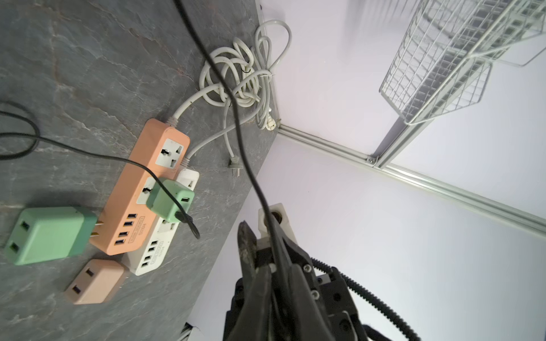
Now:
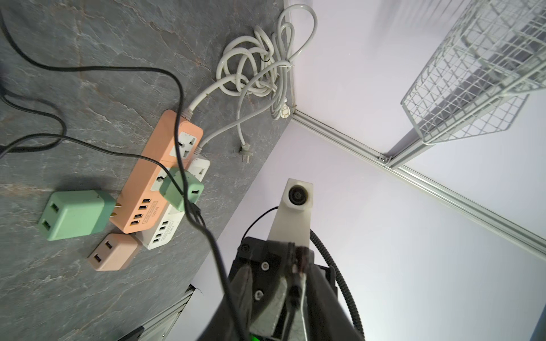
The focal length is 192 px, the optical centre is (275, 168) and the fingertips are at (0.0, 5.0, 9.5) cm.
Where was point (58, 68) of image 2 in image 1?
[31, 68]
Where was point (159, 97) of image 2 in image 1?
[142, 105]
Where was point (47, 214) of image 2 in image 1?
[16, 235]
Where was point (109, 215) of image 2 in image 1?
[89, 234]
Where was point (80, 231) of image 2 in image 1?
[54, 253]
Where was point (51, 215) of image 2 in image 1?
[21, 235]
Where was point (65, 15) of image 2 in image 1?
[40, 16]
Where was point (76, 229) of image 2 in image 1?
[50, 250]
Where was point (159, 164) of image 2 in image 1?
[146, 169]
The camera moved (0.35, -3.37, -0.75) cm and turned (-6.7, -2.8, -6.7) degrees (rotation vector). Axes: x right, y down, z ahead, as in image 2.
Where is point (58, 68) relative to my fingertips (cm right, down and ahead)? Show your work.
Same point in image 1: (31, 68)
Lens distortion: small
Corrected for the turn = (31, 68) rotated by (6.7, 2.8, 6.7) degrees = (51, 16)
Disparity in y = 16 - 68 = -52 px
Pixels from centre = 16 - 168 = -152 px
Depth = (focal length * move down - pixels from centre * move ahead) / disparity = (192 * (-3.37) - (-152) * (-0.75)) / (-52) = (-647.04 - 114) / (-52) = -761.04 / (-52) = 14.6 cm
Right of the camera ~ -16.6 cm
Down from the camera ~ -7.2 cm
From the fingertips = (right, down, depth) - fingertips = (-16.6, -7.2, 14.6) - (0.0, 5.0, 9.5) = (-16.6, -12.2, 5.1) cm
Between the fingers? no
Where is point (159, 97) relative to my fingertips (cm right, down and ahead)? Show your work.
Same point in image 1: (142, 105)
Lens distortion: small
Corrected for the turn = (142, 105) rotated by (6.7, 2.8, 6.7) degrees = (159, 66)
Disparity in y = 66 - 97 = -31 px
Pixels from centre = 66 - 168 = -102 px
Depth = (focal length * move down - pixels from centre * move ahead) / disparity = (192 * (-3.37) - (-102) * (-0.75)) / (-31) = (-647.04 - 76.5) / (-31) = -723.54 / (-31) = 23.3 cm
Right of the camera ~ -14.1 cm
Down from the camera ~ -8.1 cm
From the fingertips = (right, down, depth) - fingertips = (-14.1, -8.1, 23.3) - (0.0, 5.0, 9.5) = (-14.1, -13.1, 13.8) cm
Between the fingers? no
